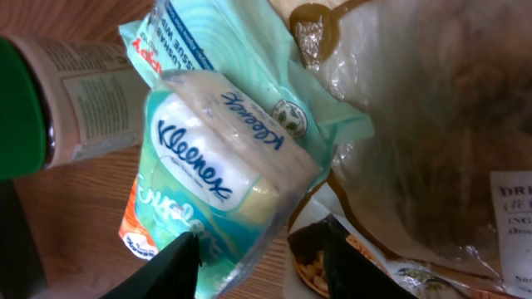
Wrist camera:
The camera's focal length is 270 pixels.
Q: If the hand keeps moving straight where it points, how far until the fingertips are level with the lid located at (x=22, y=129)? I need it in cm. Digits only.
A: 3.1
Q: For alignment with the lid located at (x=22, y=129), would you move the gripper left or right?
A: left
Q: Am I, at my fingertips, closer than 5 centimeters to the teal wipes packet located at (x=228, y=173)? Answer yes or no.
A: yes
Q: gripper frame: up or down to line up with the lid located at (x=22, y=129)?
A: up
